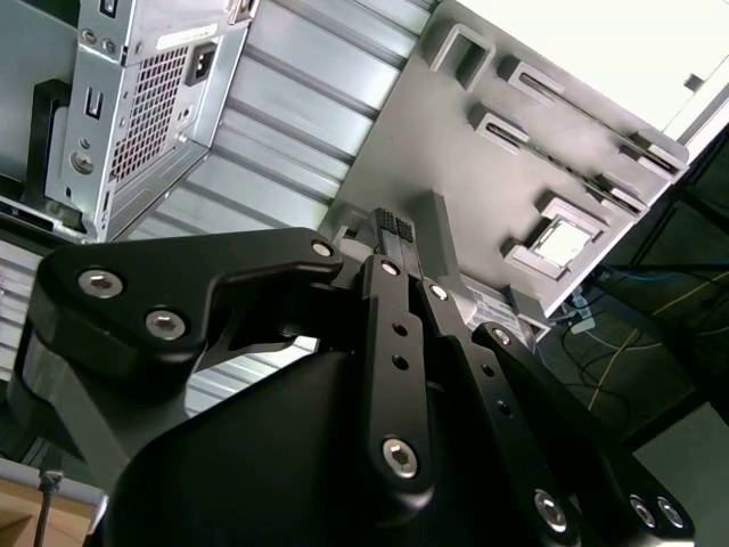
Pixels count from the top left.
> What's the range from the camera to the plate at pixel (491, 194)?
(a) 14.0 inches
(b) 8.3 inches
a
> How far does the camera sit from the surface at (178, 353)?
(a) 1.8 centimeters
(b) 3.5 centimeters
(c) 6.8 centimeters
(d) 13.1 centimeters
c
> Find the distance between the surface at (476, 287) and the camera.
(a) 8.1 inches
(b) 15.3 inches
b
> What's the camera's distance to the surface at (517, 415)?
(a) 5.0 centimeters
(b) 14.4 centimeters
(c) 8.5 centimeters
c
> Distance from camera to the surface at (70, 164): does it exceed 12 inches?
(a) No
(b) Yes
a
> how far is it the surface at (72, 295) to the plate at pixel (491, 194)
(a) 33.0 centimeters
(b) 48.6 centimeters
a
